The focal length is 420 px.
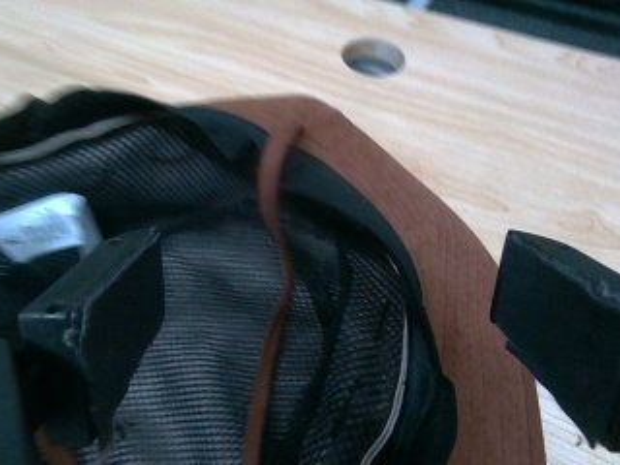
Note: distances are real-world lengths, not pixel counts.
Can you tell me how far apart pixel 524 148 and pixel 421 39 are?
0.445 feet

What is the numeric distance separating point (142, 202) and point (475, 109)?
0.796 ft

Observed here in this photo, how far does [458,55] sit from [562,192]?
0.15 metres

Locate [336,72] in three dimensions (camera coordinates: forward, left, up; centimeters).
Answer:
(32.8, -2.0, 12.4)

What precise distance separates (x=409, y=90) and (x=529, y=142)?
91 mm

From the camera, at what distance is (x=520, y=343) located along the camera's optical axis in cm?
9.0

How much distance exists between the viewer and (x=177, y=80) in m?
0.31

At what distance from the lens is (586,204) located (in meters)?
0.27

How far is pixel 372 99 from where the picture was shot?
312 mm

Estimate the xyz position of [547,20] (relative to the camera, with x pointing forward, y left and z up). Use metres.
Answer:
(1.490, -0.815, 0.732)

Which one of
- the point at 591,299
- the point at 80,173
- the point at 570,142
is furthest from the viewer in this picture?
the point at 570,142

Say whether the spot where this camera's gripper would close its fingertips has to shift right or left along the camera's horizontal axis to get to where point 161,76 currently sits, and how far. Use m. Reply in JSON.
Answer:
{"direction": "left", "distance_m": 0.116}

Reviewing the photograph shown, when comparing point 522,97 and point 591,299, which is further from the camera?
point 522,97

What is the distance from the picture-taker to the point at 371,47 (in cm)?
34.9

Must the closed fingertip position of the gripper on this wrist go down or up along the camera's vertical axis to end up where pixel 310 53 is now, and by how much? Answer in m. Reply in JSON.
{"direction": "up", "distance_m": 0.152}

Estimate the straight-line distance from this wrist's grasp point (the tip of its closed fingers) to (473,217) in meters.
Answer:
0.17

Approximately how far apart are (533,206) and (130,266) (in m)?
0.25

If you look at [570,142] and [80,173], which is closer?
[80,173]

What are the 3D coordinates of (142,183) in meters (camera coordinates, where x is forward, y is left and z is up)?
(0.184, 0.075, 0.022)

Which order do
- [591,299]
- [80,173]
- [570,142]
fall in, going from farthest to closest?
[570,142], [80,173], [591,299]

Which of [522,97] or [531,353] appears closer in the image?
[531,353]

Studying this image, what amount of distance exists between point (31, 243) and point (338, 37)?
284 mm

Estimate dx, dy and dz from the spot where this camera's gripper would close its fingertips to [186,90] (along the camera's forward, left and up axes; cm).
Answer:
(19.5, 9.4, 11.3)

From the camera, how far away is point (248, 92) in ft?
1.02

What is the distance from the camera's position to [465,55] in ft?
1.14

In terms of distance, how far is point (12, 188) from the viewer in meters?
0.17

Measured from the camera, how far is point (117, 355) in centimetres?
7.2
